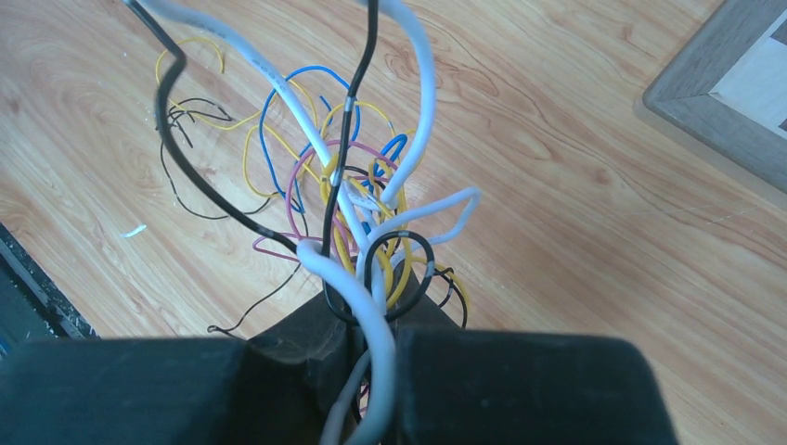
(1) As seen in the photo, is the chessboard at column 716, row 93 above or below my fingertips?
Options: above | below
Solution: above
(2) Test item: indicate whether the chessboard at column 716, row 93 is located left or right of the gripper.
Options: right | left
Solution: right
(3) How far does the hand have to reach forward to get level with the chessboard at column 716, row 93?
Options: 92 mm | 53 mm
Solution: 92 mm
